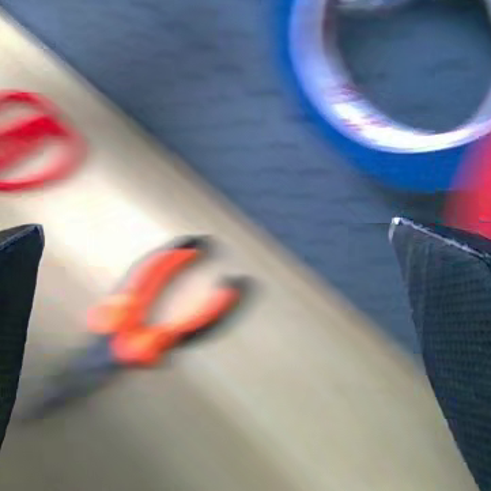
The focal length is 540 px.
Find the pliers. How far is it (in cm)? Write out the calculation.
Location: (127, 343)
Endpoints: (108, 297), (150, 366)
Apparent size = sqrt((150 - 108)**2 + (366 - 297)**2) = 81 px
Physical size ~ 5.0 cm
Distance = focal length * physical size / apparent size = 540 * 5.0 / 81 = 33.3 cm
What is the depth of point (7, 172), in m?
0.381
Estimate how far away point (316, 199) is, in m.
0.333
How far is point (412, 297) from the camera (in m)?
0.097
